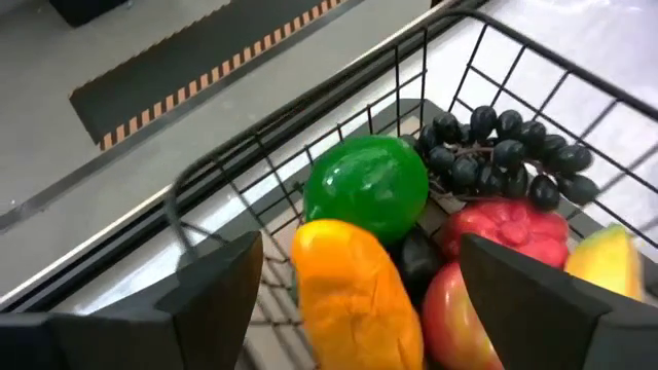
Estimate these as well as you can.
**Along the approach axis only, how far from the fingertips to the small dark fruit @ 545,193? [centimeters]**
9.2 centimeters

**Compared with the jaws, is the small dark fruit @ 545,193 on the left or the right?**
Right

